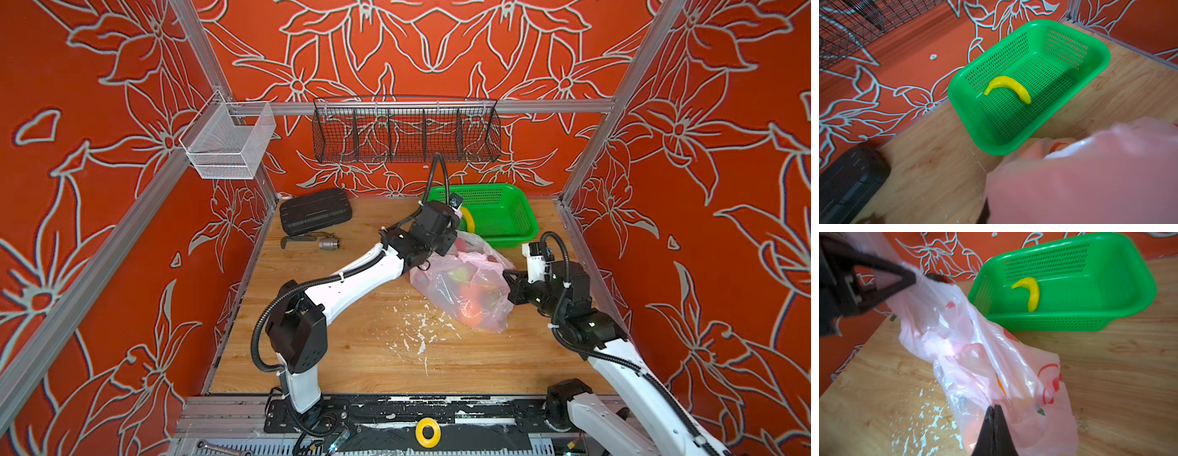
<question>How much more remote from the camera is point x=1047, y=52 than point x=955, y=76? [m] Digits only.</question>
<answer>0.080</answer>
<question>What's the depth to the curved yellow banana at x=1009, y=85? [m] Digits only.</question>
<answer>0.388</answer>
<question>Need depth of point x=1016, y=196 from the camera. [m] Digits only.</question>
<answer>0.070</answer>
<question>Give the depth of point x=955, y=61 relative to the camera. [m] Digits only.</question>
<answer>0.407</answer>
